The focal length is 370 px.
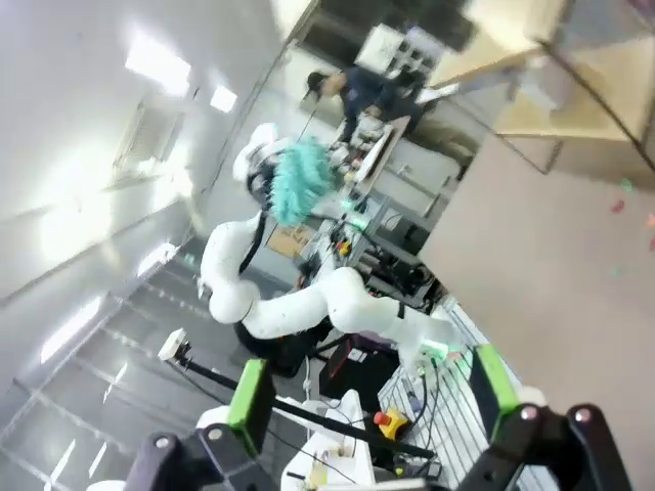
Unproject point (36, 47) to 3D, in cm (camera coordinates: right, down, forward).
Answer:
(-131.1, -96.3, 113.7)

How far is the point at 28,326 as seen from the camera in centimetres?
205.5

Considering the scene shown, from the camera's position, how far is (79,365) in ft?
8.494

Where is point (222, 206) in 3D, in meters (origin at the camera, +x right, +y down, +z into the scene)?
(-1.382, -0.710, 5.065)

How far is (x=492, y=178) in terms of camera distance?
925 millimetres

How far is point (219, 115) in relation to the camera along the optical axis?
3.914 metres

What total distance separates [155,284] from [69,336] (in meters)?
1.494

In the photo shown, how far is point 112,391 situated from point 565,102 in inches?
131.13

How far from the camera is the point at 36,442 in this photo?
177.8 cm

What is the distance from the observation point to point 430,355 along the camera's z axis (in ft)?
3.250

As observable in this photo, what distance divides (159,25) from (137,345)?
278.3 cm

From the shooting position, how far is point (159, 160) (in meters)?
3.068

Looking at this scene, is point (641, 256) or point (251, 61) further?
point (251, 61)

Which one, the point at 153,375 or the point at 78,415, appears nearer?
the point at 78,415

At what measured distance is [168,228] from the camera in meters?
4.099

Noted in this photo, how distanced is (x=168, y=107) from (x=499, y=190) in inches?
109.04

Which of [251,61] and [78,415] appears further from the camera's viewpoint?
[251,61]
